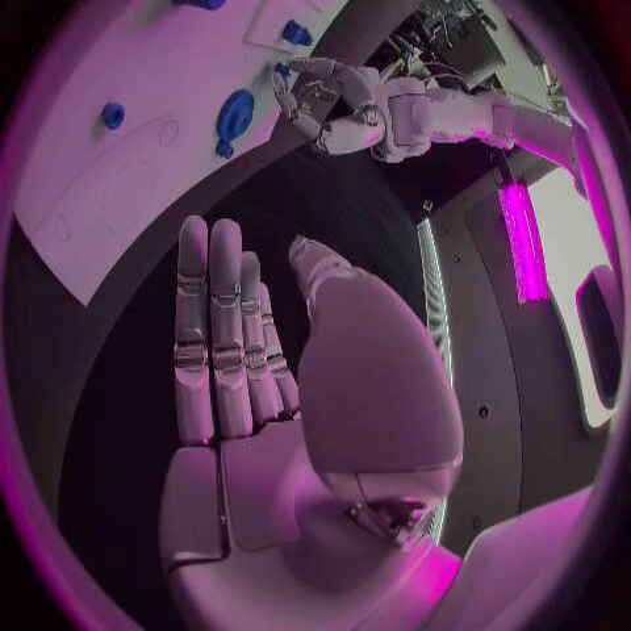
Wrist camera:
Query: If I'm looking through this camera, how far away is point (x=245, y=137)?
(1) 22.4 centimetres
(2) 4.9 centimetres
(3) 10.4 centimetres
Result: (1) 22.4 centimetres
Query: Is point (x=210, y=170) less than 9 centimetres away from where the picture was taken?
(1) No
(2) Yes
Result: (1) No
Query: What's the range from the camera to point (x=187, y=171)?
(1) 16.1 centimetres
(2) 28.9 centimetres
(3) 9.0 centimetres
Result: (1) 16.1 centimetres
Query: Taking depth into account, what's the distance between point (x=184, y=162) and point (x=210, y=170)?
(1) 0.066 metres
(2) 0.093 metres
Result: (1) 0.066 metres
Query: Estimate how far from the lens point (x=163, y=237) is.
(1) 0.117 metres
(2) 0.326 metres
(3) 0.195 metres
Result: (3) 0.195 metres
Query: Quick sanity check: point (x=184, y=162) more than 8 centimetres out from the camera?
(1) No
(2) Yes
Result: (2) Yes
